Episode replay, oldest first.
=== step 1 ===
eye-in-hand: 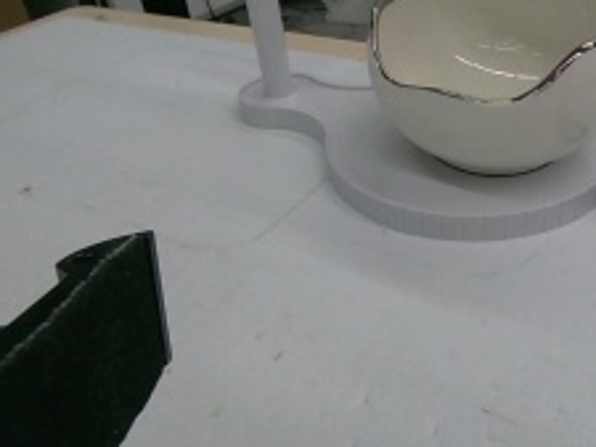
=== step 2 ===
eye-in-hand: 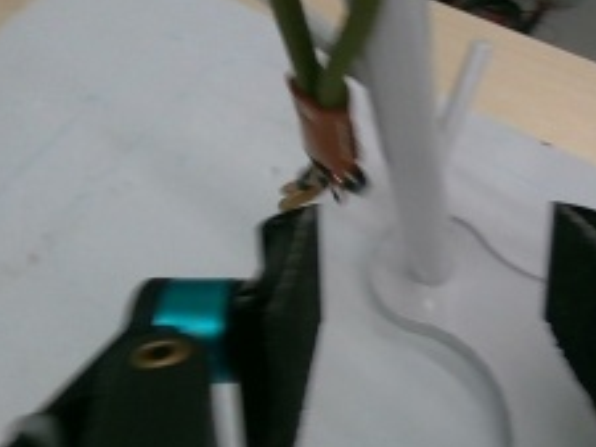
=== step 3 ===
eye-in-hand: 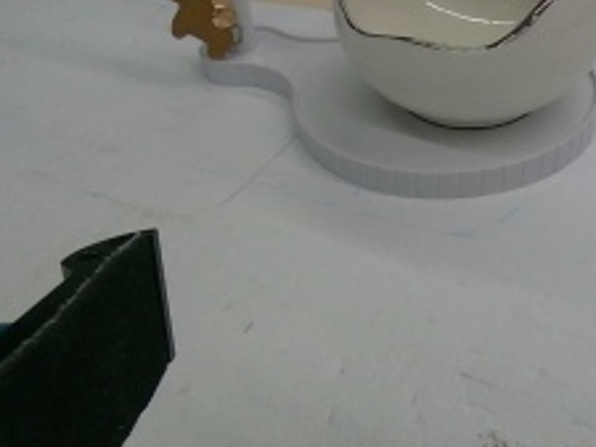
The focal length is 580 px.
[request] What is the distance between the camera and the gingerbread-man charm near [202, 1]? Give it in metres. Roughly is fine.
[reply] 0.35
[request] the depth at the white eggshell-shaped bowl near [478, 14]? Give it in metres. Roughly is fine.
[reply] 0.30
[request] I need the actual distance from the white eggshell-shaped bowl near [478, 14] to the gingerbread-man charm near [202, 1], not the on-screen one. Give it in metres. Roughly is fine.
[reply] 0.16
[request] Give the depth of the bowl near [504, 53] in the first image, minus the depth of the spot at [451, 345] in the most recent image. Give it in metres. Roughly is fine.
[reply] 0.12
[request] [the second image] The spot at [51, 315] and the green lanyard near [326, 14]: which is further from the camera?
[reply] green lanyard near [326, 14]
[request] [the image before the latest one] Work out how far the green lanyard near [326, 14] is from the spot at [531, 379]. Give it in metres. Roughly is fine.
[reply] 0.27
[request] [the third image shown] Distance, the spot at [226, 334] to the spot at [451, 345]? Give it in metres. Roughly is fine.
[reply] 0.09
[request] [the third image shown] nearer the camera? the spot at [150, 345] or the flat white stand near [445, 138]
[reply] spot at [150, 345]
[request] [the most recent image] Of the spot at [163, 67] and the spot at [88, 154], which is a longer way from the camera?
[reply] spot at [163, 67]
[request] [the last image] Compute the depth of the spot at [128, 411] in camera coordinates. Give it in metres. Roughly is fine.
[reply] 0.08
